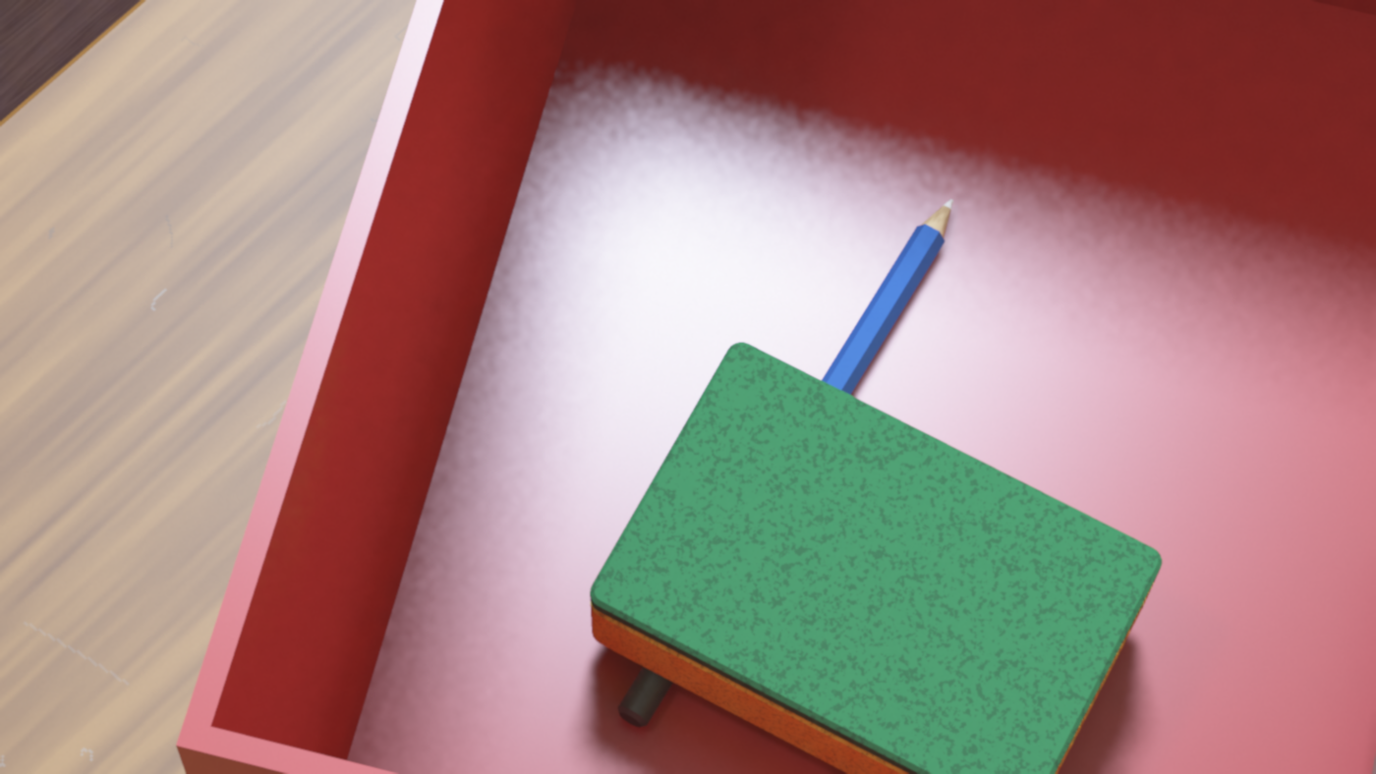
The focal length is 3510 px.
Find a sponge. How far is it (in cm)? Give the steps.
Position in the image: (866, 583)
Endpoints: (650, 483), (1091, 706)
Size in pixels = √((1091 - 650)² + (706 - 483)²) = 494 px
Physical size ≈ 10.5 cm
Distance = focal length · physical size / size in pixels = 3510 · 10.5 / 494 = 74.6 cm
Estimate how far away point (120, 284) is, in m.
0.817
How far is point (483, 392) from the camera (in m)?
0.806
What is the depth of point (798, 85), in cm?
84.0
